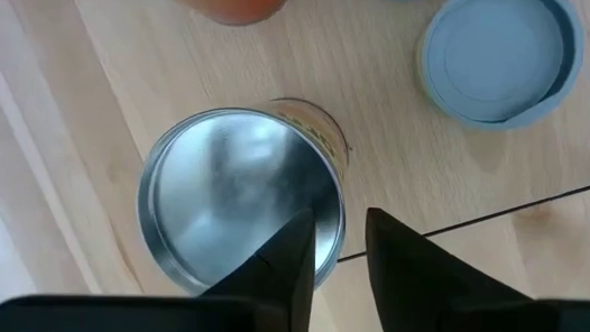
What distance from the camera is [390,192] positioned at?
0.668ft

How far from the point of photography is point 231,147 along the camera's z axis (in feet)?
0.372

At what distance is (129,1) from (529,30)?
245mm

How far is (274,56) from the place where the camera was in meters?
0.199

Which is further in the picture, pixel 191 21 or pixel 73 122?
pixel 73 122

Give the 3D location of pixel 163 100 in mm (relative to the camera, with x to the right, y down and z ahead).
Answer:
(-95, -47, 262)

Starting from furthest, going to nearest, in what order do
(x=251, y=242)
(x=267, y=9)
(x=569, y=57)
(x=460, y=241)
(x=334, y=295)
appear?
(x=334, y=295)
(x=460, y=241)
(x=267, y=9)
(x=569, y=57)
(x=251, y=242)

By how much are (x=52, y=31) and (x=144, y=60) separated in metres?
0.074

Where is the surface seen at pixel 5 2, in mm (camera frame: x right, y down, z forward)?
(-212, -119, 266)

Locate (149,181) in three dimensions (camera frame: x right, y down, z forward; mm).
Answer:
(-46, 5, 117)

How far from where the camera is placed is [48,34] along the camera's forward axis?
266mm

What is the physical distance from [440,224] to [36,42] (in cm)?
30.7

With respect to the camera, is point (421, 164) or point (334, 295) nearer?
point (421, 164)

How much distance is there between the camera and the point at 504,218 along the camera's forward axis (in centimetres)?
23.9

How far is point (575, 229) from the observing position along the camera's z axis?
0.769ft

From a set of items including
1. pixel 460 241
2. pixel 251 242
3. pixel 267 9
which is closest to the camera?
pixel 251 242

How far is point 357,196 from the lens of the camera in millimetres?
207

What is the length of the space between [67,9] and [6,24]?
0.172ft

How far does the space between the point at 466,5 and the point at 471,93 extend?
0.126ft

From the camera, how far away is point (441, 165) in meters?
0.196

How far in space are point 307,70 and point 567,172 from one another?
148 mm

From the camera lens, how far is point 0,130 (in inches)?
11.39

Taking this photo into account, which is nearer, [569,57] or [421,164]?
[569,57]
